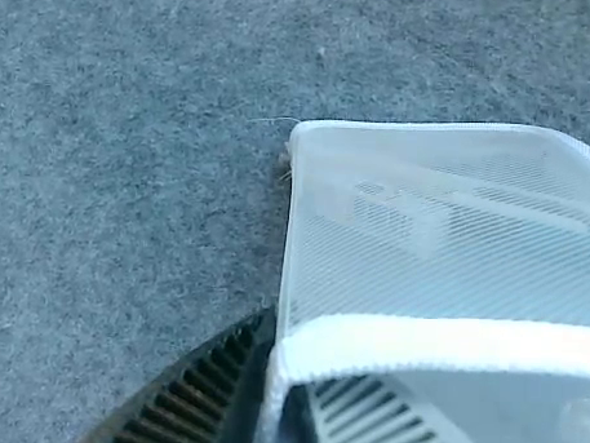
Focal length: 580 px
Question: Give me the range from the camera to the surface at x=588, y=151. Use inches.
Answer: 10.7in.

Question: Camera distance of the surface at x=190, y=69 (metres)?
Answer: 0.315m.

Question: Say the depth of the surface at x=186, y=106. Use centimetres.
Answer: 30.9cm.

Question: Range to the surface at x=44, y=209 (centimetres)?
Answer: 30.3cm.

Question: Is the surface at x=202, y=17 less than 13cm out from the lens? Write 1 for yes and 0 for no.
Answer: 0

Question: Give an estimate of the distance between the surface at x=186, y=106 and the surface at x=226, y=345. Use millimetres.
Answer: 212mm.

